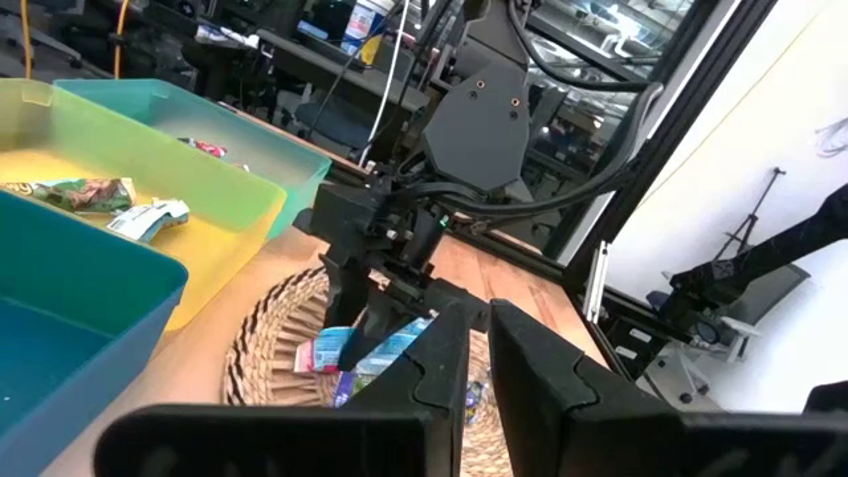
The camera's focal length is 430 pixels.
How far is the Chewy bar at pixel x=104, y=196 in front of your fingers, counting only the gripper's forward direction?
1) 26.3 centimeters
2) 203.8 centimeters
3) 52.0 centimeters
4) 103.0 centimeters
1
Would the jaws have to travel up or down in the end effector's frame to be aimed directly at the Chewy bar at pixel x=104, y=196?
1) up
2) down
2
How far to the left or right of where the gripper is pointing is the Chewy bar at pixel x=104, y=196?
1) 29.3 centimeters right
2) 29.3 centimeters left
2
